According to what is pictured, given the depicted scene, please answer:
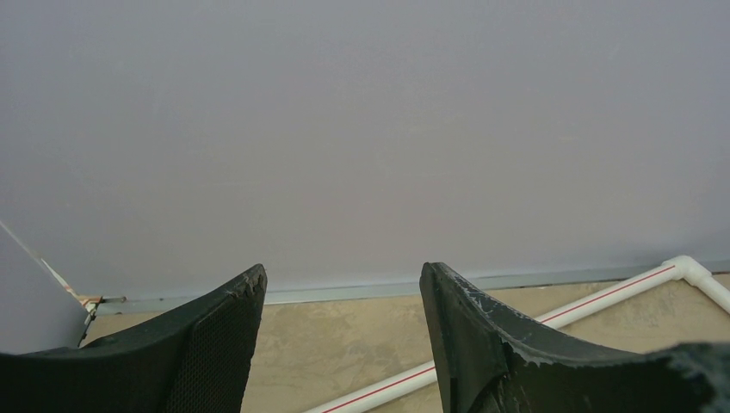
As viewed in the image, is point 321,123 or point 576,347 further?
point 321,123

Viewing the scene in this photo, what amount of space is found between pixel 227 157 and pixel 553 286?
529mm

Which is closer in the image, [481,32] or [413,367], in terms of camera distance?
[481,32]

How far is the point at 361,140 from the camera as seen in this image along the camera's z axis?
42.1cm

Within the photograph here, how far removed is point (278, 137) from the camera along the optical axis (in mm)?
409

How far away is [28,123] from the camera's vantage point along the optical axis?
1.221 ft

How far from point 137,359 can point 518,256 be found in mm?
605

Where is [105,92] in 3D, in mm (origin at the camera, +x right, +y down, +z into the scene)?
(-259, -115, 358)

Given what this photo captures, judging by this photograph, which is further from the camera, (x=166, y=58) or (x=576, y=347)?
(x=166, y=58)

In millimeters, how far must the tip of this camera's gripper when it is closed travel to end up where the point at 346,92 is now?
273

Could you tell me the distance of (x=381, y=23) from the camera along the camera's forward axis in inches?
13.02

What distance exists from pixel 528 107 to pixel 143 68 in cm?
39.5

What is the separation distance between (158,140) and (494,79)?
1.193 feet

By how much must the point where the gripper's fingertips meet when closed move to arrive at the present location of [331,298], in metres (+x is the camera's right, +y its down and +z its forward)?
(-0.053, 0.113, 0.432)

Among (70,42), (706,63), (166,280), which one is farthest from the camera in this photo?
(166,280)

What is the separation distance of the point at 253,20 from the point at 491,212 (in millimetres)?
379

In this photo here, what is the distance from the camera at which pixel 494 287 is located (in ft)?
1.969

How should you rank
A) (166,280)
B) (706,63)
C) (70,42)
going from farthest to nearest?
1. (166,280)
2. (706,63)
3. (70,42)

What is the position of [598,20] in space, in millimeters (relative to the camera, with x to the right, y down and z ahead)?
(216, -180, 346)

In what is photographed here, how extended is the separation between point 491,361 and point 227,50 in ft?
1.163

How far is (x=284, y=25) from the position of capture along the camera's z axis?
1.074 ft

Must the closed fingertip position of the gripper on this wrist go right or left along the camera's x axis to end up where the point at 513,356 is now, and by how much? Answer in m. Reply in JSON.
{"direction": "right", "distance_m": 0.035}

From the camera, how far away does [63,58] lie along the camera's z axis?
0.334 meters

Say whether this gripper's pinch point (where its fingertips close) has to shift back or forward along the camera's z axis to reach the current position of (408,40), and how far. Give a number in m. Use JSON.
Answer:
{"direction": "forward", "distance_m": 0.195}

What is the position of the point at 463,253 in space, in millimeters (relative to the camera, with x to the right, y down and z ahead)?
(145, 67, 578)

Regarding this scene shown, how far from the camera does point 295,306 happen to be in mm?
567

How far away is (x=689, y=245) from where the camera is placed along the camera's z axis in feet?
2.023
